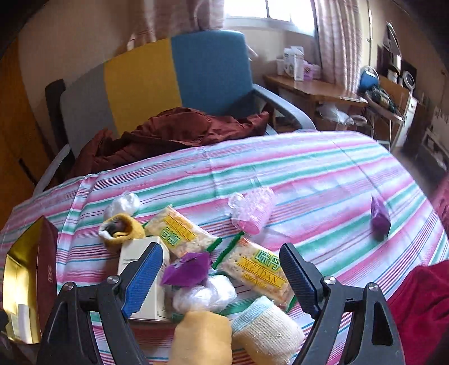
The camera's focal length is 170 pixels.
range the purple packet near (186, 269) to the cream sock roll near (266, 328) ... 98 millimeters.
grip width for the pink wrapped cup ... 64 millimeters.
larger camera distance the maroon garment or the cream sock roll near (266, 328) ... The maroon garment.
less depth (the purple packet vs the striped armchair) ... The purple packet.
3D dist the striped armchair near (168, 82) to the pink wrapped cup near (252, 211) ... 796 millimeters.
the yellow sock roll near (203, 337) camera distance ... 104 millimeters.
